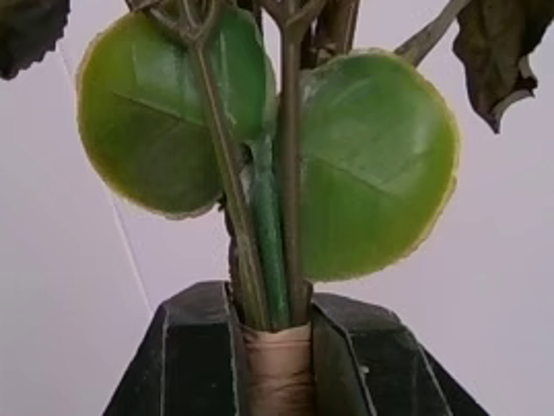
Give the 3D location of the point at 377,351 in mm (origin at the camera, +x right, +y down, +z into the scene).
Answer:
(9, 14, 79)

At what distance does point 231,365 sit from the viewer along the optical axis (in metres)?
0.076

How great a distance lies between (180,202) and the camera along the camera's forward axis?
0.098 metres

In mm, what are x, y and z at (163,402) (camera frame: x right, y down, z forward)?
(-10, 17, 70)

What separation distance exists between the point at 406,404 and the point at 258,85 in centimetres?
4.2

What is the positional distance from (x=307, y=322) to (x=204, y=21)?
0.037 meters

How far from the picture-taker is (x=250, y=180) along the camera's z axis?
0.095m

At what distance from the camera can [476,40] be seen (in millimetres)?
126

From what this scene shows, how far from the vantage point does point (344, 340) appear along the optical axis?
8.1 centimetres

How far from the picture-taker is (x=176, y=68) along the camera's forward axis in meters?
0.096

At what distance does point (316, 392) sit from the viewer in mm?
87

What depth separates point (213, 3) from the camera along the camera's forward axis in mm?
95

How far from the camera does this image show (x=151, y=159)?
0.319 feet

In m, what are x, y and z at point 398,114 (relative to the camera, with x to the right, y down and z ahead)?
(0.014, -0.011, 0.098)
